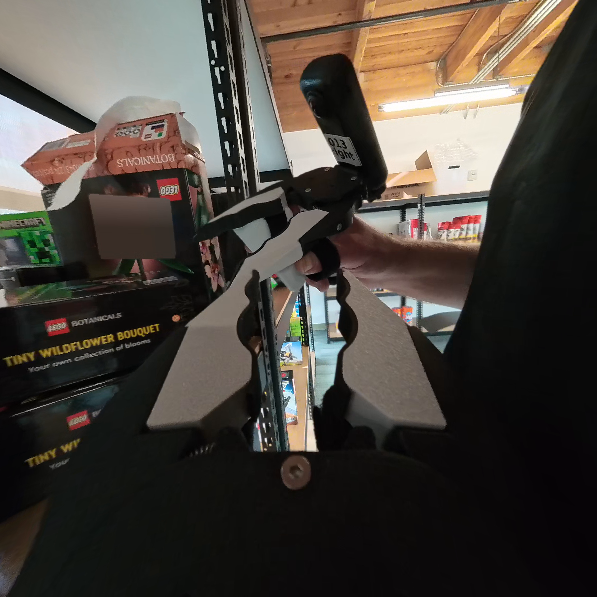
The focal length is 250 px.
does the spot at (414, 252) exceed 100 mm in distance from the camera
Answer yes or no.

Yes

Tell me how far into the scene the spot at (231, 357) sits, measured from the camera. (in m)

0.079 m

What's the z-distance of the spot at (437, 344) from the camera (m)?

3.178 m

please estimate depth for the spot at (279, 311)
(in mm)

567 mm

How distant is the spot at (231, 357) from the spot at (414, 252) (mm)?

234 mm

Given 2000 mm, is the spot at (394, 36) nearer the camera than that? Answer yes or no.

No

